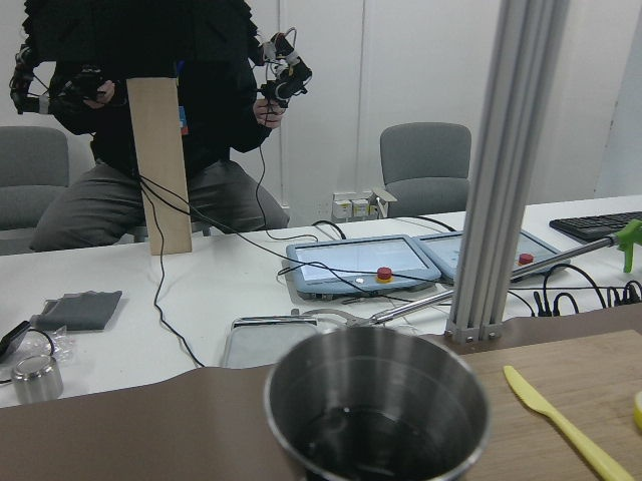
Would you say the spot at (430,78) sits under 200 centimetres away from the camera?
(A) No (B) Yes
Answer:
A
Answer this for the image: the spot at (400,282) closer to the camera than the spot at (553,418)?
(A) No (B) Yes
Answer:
A
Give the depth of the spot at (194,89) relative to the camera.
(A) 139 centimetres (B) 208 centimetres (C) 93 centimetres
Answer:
A
